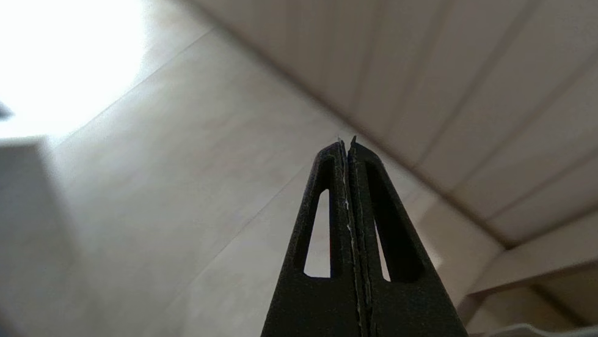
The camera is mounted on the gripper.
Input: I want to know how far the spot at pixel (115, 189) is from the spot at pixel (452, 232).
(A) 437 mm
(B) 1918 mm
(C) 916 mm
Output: C
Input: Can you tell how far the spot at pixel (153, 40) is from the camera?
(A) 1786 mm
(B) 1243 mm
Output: B
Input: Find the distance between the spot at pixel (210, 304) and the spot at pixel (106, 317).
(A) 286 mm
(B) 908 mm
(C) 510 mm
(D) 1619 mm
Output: A
